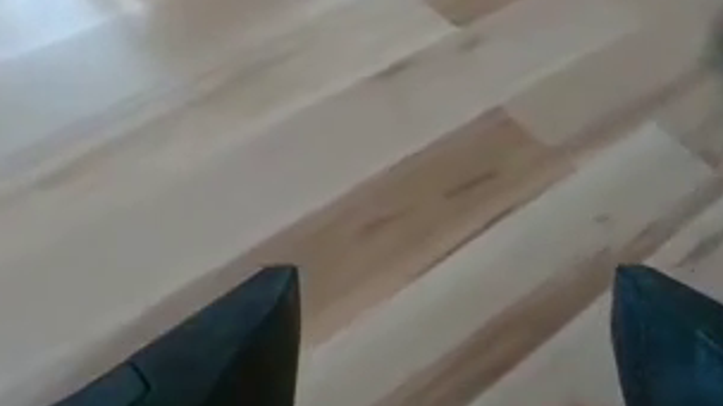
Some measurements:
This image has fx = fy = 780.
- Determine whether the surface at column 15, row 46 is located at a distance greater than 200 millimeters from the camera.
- yep
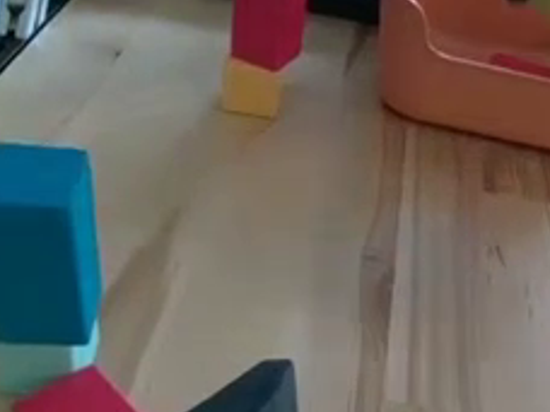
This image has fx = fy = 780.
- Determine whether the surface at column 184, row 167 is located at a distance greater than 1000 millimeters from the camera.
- nope
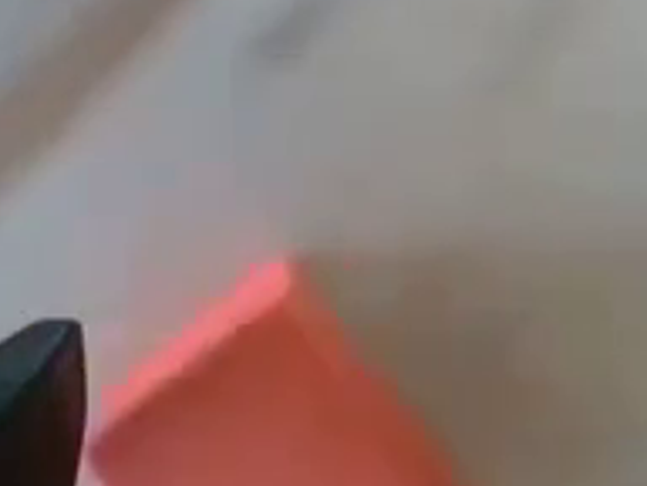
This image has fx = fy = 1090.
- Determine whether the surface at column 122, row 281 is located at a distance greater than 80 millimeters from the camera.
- yep
